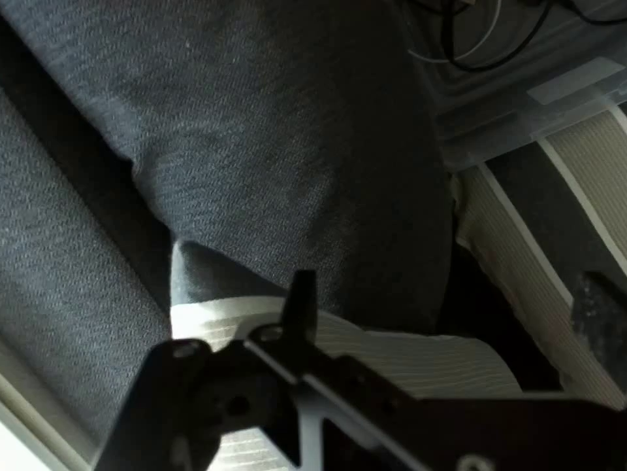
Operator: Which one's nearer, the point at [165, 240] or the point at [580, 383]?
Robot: point at [165, 240]
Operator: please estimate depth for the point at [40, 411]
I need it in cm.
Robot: 47
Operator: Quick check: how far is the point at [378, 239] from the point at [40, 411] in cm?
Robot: 35
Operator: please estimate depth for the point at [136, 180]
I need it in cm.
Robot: 39
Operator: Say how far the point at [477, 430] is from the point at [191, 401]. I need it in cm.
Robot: 5
